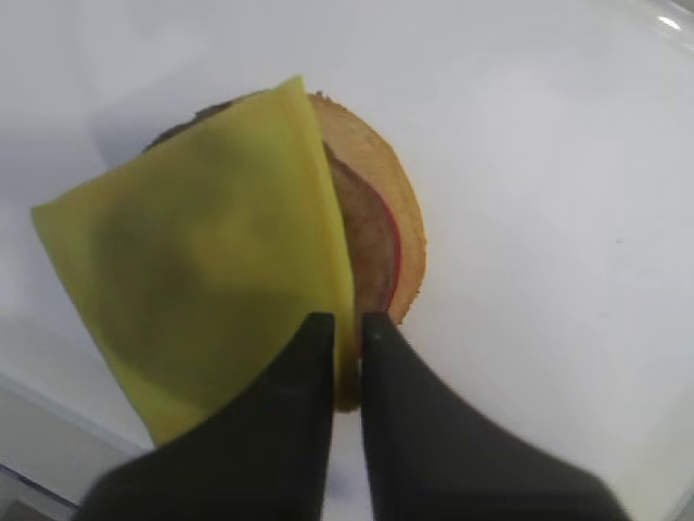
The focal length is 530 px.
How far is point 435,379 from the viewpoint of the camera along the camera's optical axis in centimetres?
8.7

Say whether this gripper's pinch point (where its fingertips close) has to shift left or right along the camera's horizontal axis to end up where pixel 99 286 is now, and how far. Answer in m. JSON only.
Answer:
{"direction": "left", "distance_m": 0.073}

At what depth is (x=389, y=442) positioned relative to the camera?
69mm

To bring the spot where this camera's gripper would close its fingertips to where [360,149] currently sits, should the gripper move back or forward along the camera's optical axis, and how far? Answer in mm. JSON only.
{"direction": "forward", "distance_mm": 39}

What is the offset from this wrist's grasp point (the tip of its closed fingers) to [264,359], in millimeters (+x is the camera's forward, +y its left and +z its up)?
(30, 24, -8)

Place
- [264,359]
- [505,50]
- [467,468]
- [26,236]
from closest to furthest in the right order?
[467,468] < [264,359] < [505,50] < [26,236]

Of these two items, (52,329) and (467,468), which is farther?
(52,329)

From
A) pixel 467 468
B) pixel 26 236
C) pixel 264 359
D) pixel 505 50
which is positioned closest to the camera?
pixel 467 468

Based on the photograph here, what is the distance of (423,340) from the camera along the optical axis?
0.194 metres

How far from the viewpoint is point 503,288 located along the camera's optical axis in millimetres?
189

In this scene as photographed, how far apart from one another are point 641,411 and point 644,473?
0.024 m

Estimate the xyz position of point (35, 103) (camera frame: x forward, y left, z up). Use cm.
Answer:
(19.1, 11.3, 5.0)

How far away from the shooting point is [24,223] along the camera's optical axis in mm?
198

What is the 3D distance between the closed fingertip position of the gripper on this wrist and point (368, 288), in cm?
3.1

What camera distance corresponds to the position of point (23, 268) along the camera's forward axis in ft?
0.658

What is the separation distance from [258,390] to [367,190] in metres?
0.081

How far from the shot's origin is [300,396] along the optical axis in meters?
0.080

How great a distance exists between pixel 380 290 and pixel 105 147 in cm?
11.4

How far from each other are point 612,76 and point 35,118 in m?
0.200

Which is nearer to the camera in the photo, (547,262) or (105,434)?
(547,262)

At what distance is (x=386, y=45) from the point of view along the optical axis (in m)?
0.179

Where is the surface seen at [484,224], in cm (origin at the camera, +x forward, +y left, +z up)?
(18.6, -4.7, 0.7)

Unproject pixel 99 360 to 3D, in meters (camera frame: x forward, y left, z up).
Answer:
(0.204, 0.096, -0.045)

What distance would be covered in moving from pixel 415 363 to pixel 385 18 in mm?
129

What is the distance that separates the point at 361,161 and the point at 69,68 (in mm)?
113

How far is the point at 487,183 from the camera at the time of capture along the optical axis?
184 mm

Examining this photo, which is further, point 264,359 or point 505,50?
point 505,50
